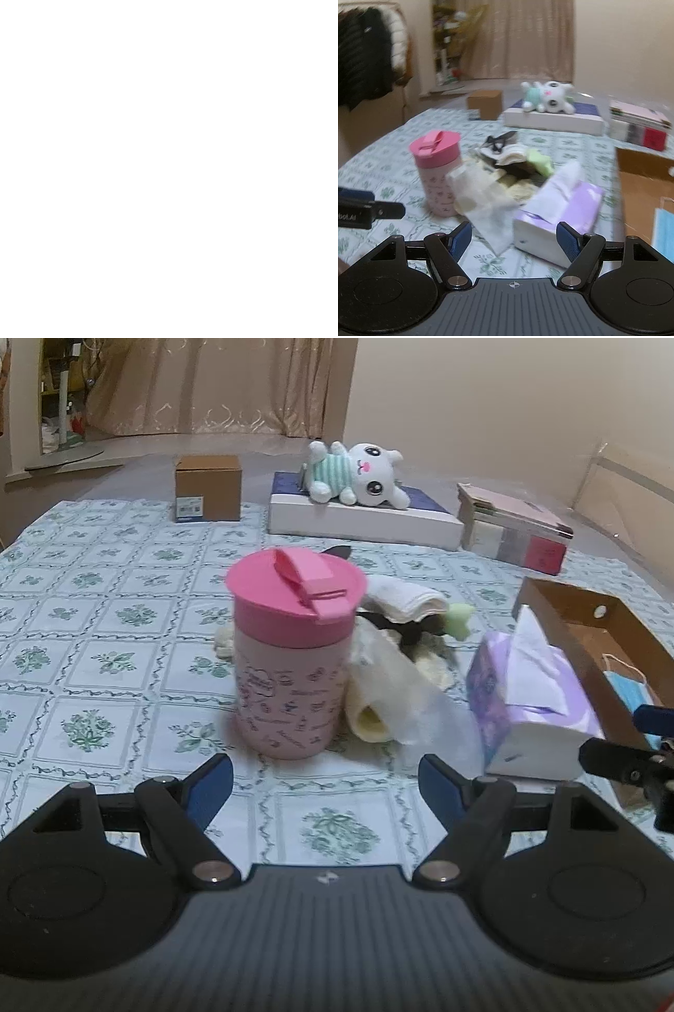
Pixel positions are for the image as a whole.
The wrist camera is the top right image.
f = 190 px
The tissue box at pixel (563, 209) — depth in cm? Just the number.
24.1
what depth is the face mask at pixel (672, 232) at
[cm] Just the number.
24.3
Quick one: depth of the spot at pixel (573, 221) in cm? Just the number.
22.4
